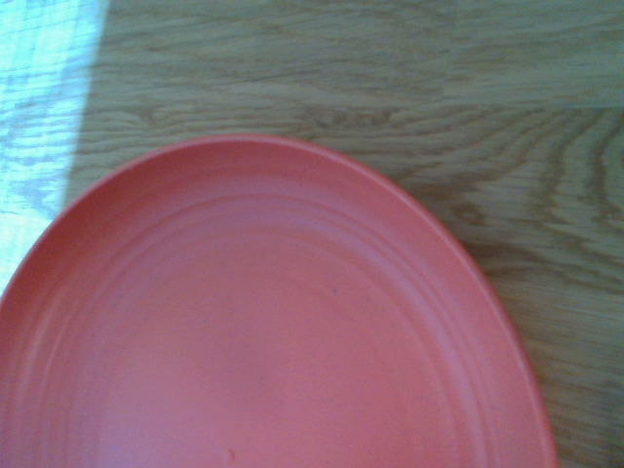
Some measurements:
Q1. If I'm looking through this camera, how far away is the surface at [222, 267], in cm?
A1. 19.5 cm.

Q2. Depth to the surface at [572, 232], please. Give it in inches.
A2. 6.3 in.

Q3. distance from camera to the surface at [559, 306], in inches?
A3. 6.2 in.

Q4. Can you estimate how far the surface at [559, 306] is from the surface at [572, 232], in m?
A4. 0.020 m.

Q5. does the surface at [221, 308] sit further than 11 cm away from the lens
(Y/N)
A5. Y.

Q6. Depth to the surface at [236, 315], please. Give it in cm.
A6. 19.1 cm.

